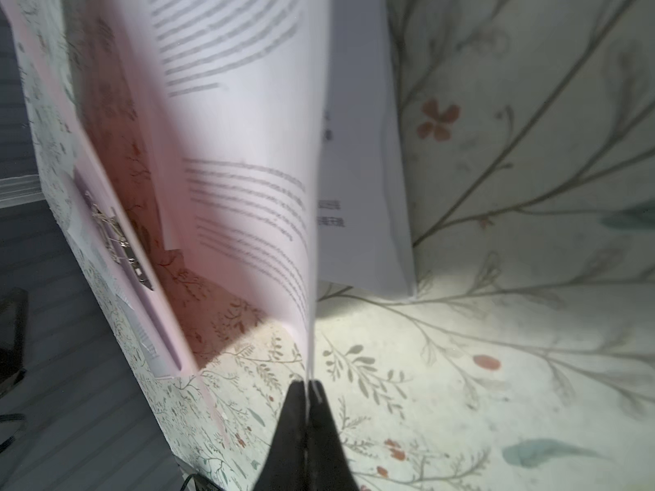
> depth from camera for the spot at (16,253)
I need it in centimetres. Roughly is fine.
61cm
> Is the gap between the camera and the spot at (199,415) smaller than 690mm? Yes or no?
yes
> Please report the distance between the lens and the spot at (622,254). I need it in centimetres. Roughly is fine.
7cm
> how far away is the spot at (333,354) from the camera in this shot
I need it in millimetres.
154mm
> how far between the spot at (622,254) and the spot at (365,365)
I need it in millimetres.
102mm
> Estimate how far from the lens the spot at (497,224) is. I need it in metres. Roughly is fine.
0.09m
